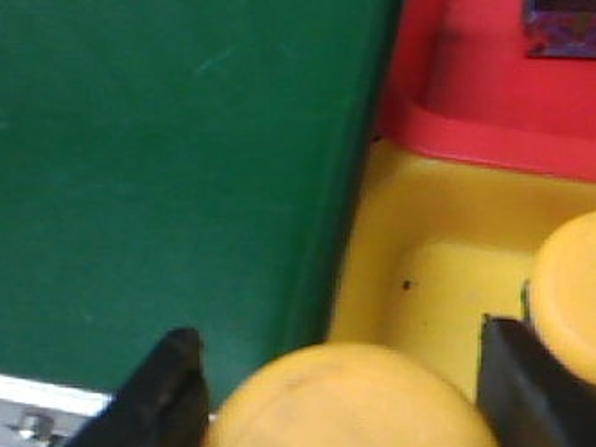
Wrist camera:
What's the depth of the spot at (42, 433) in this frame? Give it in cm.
Roughly 19.8 cm.
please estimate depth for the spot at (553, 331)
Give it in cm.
Roughly 17.6 cm.
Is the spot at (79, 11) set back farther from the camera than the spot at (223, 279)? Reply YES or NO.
YES.
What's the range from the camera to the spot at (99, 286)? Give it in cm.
Roughly 19.7 cm.
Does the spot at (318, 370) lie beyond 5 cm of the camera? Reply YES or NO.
YES.
